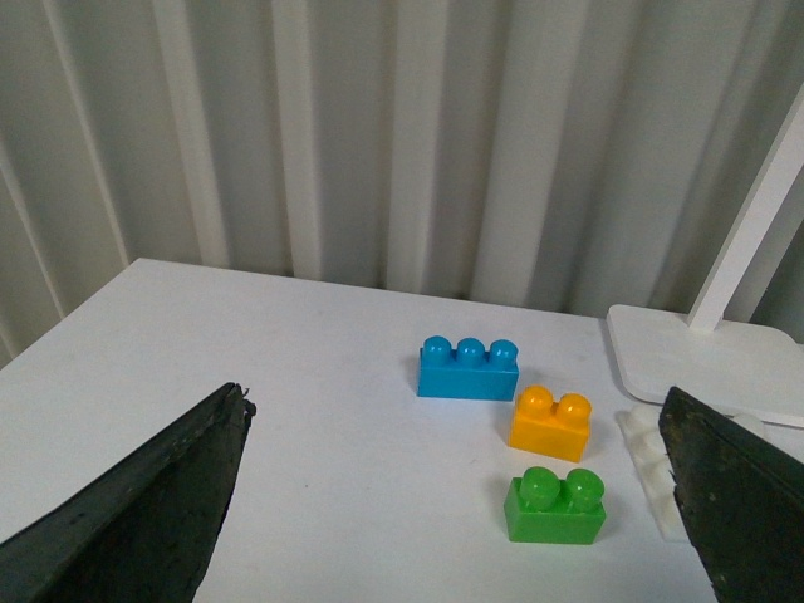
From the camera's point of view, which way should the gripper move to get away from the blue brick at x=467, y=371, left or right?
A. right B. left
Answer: B. left
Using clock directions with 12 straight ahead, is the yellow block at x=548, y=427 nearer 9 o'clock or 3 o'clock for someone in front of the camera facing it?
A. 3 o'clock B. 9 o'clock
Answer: B. 9 o'clock
